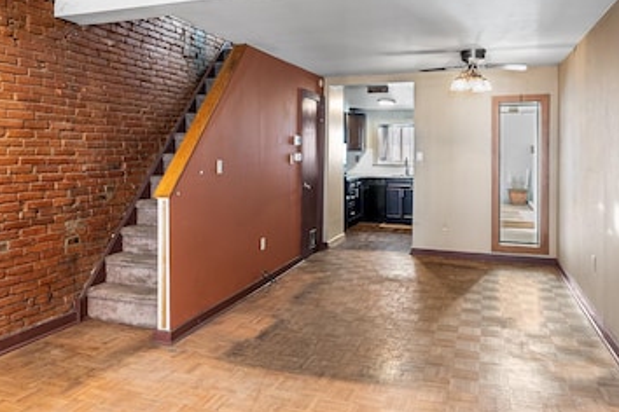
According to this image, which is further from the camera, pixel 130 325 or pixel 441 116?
pixel 441 116

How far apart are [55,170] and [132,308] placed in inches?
47.3

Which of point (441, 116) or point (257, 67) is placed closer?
point (257, 67)

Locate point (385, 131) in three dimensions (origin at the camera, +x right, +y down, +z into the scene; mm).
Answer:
(1487, -1491, 9848)

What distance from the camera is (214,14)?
11.9 feet

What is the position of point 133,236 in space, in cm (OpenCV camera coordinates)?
(-153, 25, 441)

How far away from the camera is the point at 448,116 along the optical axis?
249 inches

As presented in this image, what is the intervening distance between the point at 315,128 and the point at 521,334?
11.9 ft

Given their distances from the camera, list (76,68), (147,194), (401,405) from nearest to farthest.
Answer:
1. (401,405)
2. (76,68)
3. (147,194)

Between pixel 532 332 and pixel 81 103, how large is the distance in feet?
12.7

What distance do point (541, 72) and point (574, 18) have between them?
7.66ft

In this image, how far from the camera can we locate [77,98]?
383 centimetres

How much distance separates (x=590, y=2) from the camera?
3.32 meters

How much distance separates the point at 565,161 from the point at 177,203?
4.11 metres

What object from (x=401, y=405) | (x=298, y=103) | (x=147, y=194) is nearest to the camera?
(x=401, y=405)

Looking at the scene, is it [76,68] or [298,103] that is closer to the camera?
[76,68]

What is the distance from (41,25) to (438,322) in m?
3.72

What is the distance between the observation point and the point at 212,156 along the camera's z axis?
4.16 m

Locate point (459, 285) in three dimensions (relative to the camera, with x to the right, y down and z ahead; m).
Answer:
(1.50, 0.77, 5.22)

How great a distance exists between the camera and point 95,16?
363 cm

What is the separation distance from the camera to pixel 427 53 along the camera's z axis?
5.07 metres

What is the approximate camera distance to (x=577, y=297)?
473 cm

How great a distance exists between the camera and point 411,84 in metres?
7.20
